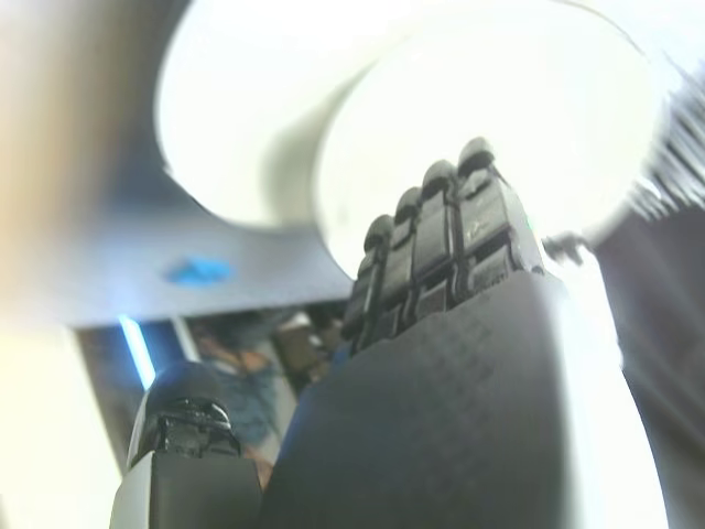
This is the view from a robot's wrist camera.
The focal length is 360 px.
the depth at point 147,116?
Answer:
In this image, the depth of point 147,116 is roughly 5.1 inches.
camera to point 4,239 distance pls
Answer:
The camera sees point 4,239 at a depth of 6.0 inches.
Is the gap between the camera and point 214,233 smaller than 4.8 inches? Write 1 for yes and 0 for no.
Answer:
0
Give the depth of point 45,23 relative to the camera.
Answer:
Point 45,23 appears at a camera distance of 3.5 inches.
So how far away from us is point 47,68 in this picture?
Answer:
Point 47,68 has a depth from the camera of 3.9 inches.
Seen from the camera, which is farther off, point 77,245 or point 106,87?
Answer:
Of point 77,245 and point 106,87, the one farther from the camera is point 77,245.
How far do you reckon point 45,23 is from point 106,87?
Answer:
distance from point 45,23 to point 106,87 is roughly 1.0 inches
